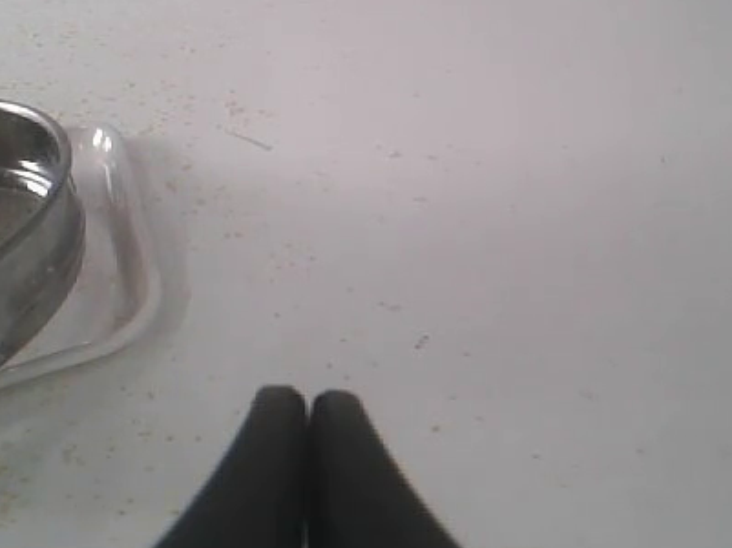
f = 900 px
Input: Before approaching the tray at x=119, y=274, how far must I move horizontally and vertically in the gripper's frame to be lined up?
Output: Left by 8.2 centimeters and down by 9.5 centimeters.
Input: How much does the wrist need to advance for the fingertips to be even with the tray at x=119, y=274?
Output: 27.4 centimeters.
